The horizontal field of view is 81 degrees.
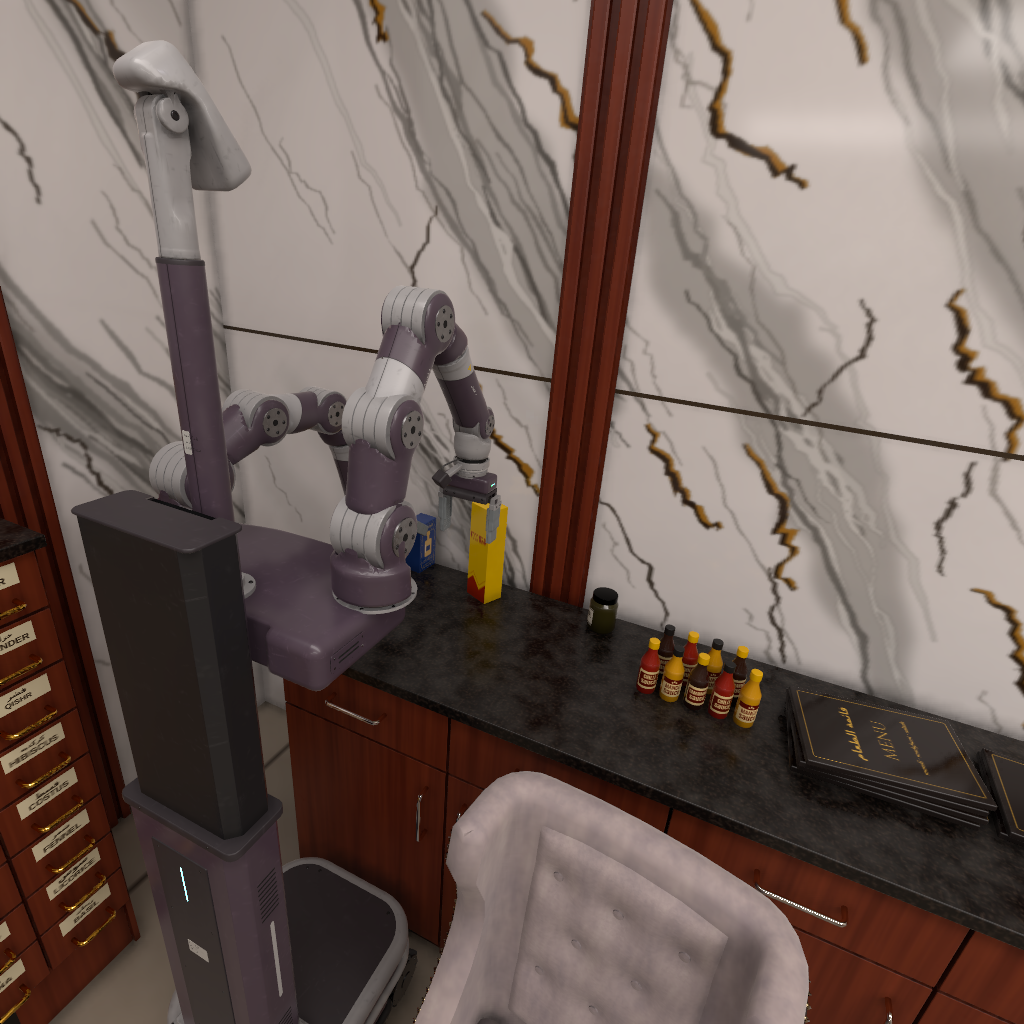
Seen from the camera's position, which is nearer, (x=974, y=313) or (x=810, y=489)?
(x=974, y=313)

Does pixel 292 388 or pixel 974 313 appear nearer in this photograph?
pixel 974 313

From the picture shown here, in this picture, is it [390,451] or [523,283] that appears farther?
[523,283]

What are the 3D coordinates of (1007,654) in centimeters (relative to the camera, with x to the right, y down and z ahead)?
(103.5, 29.8, 123.8)

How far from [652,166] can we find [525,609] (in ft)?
3.478

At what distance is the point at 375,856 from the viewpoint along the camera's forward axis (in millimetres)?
1537

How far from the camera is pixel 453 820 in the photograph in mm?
1356

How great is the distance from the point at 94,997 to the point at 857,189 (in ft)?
8.064

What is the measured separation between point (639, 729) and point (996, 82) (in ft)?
4.197

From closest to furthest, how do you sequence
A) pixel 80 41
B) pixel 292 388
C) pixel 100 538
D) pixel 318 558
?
pixel 100 538 < pixel 318 558 < pixel 80 41 < pixel 292 388

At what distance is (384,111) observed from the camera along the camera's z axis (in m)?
1.396

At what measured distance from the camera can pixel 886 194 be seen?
1069mm

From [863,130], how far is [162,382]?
176.7 cm

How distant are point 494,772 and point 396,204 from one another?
1347mm

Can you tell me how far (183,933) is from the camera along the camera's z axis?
103.6 cm

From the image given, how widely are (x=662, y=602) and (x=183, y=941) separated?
1202 mm

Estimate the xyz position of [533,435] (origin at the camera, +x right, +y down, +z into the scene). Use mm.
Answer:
(55, -196, 1519)

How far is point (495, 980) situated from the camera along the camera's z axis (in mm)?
1042

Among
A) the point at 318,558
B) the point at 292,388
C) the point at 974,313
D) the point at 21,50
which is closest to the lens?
the point at 318,558

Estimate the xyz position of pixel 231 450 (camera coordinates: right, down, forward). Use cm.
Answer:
(-48.6, -10.7, 102.7)

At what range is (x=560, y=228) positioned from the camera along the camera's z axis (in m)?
1.321

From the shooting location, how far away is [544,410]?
1.483m

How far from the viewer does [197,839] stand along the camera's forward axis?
2.924 feet
